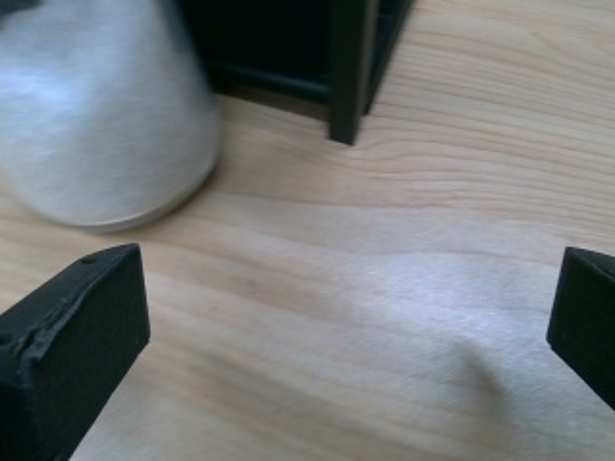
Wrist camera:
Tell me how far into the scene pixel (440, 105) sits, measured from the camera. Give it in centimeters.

10

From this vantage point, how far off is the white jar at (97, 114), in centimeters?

6

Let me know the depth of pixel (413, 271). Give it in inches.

3

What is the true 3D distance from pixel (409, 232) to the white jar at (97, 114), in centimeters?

6

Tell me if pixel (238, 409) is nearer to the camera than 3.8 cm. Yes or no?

No

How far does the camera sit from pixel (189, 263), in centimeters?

9

